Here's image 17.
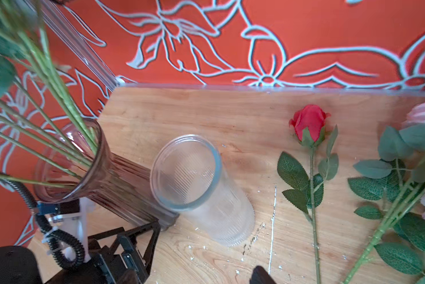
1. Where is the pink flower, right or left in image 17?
right
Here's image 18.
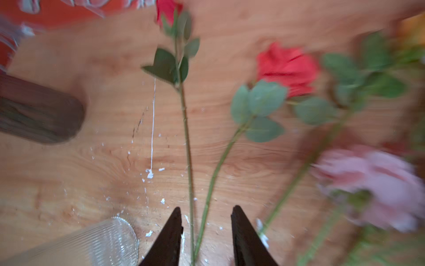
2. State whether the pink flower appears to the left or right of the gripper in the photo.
right
